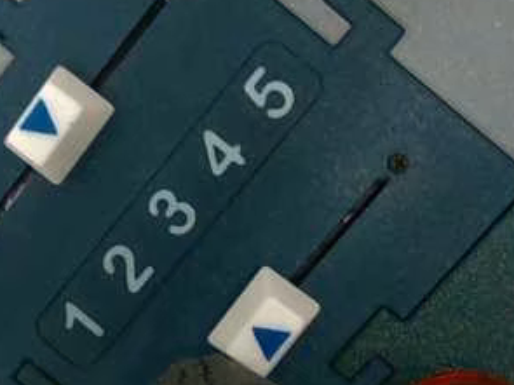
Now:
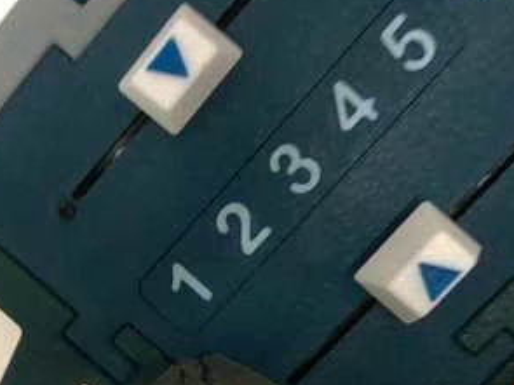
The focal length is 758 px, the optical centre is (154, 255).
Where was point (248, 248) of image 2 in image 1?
[133, 286]
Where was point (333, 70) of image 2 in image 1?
[202, 120]
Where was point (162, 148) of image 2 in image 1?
[50, 197]
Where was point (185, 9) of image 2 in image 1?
[60, 71]
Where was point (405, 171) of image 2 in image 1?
[273, 212]
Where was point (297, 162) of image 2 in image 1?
[173, 206]
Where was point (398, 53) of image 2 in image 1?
[260, 102]
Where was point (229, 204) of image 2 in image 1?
[113, 247]
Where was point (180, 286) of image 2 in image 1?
[73, 324]
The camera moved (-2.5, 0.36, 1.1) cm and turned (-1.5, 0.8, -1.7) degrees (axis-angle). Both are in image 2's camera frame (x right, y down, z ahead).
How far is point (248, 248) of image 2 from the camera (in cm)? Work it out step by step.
In image 1: (133, 286)
Lens distortion: small
Corrected for the turn = (133, 286) rotated by (1.5, -0.8, 1.7) degrees = (122, 265)
Parallax in x = 122 - 248 = -126 px
Pixels from centre = 122 - 154 = -32 px
Depth = (focal length · move right - pixels from centre · move ahead) / parallax = (758 · (-2.5) - (-32) · 1.1) / (-126) = (-1895 - (-35.2)) / (-126) = -1859.8 / (-126) = 14.8 cm
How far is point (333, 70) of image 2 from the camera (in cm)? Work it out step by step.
In image 1: (202, 120)
Lens distortion: small
Corrected for the turn = (202, 120) rotated by (1.5, -0.8, 1.7) degrees = (196, 101)
Parallax in x = 196 - 333 = -137 px
Pixels from centre = 196 - 154 = 42 px
Depth = (focal length · move right - pixels from centre · move ahead) / parallax = (758 · (-2.5) - 42 · 1.1) / (-137) = (-1895 - 46.2) / (-137) = -1941.2 / (-137) = 14.2 cm
